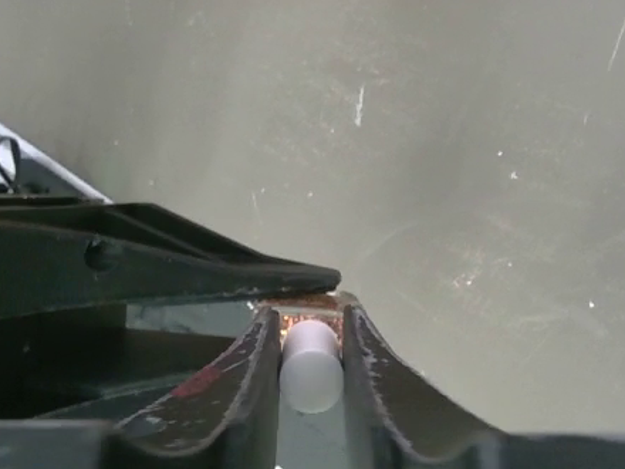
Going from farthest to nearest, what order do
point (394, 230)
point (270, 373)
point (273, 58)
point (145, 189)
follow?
point (145, 189) → point (273, 58) → point (394, 230) → point (270, 373)

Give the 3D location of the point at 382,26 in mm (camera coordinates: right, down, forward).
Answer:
(49, -144, 384)

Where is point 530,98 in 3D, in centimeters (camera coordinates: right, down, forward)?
(13.7, -8.5, 34.6)

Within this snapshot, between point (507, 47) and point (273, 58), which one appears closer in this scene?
point (507, 47)

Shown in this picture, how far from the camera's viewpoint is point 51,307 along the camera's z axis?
0.431ft

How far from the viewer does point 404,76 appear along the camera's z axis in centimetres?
38.1

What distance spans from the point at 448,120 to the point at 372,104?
56 millimetres

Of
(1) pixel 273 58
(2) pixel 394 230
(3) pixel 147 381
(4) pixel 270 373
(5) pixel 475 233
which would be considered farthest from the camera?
(1) pixel 273 58

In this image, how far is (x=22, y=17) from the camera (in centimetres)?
54.8

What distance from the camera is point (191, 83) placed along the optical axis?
46.5 centimetres

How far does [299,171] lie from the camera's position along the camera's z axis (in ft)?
1.41

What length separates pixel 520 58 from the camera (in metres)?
0.35

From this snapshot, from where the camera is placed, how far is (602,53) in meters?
0.32

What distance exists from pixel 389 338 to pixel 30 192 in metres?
0.52

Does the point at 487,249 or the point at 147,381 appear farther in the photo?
the point at 487,249

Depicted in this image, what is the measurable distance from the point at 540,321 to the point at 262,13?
301 millimetres

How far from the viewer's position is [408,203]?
392mm

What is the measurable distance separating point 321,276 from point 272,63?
28.7 cm

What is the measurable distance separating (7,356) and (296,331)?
7.5cm

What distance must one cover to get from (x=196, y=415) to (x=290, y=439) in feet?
1.31

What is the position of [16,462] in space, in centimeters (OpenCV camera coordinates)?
(-2.1, 1.6, 3.9)

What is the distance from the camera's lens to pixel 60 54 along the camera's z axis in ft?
1.74
